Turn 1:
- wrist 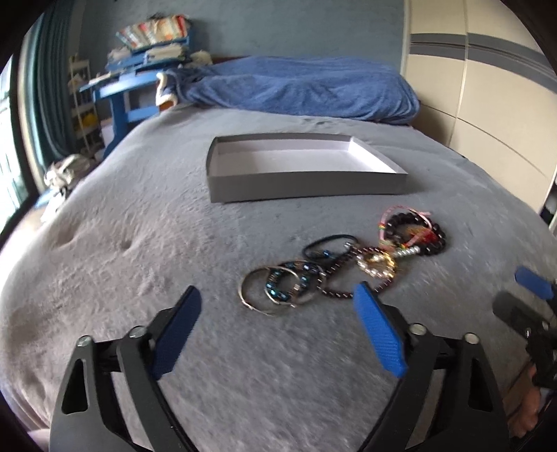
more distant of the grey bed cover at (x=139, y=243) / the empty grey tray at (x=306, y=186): The empty grey tray.
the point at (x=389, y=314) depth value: 75 millimetres.
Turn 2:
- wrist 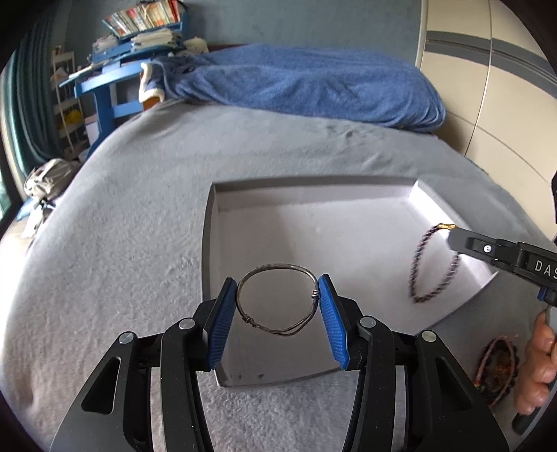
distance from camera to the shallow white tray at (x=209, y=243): 165 millimetres.
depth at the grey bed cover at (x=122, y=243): 182 millimetres.
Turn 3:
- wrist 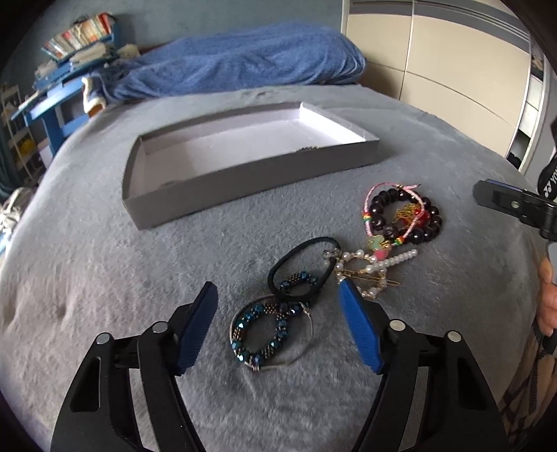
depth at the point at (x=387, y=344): 65 millimetres.
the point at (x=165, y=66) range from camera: 650 millimetres.
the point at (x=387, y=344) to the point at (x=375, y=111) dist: 634 millimetres.
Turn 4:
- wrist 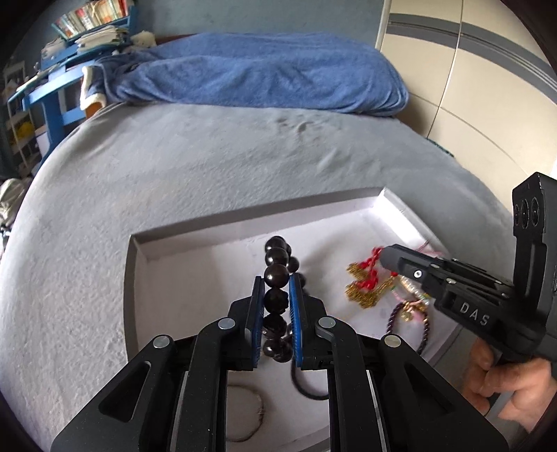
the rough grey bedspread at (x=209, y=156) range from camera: 326 millimetres.
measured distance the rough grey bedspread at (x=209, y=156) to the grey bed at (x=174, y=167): 61 millimetres.
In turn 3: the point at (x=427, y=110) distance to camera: 1017 millimetres.
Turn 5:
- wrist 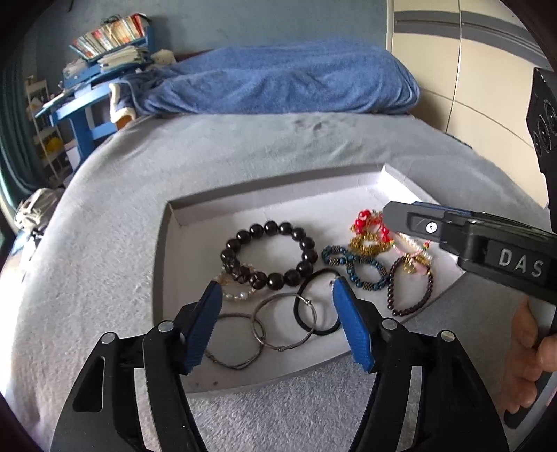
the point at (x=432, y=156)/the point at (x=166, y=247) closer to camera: The point at (x=166, y=247).
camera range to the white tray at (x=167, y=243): 180 millimetres.
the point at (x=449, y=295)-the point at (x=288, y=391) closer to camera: The point at (x=288, y=391).
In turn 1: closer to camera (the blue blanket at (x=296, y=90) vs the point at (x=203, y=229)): The point at (x=203, y=229).
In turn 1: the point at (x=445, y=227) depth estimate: 240 millimetres.
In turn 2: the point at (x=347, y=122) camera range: 695 millimetres.
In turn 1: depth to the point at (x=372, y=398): 90 millimetres.
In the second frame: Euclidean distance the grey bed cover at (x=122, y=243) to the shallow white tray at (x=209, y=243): 110 millimetres.
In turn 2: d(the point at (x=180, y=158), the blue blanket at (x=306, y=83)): 646 millimetres.
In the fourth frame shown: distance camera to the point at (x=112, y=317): 129 millimetres.
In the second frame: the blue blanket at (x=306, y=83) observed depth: 700 millimetres.
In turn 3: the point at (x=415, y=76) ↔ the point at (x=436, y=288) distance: 1622 millimetres.
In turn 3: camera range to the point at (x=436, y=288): 128 millimetres.
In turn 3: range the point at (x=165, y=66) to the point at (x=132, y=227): 949 millimetres.
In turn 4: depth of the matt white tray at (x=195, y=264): 181 millimetres.
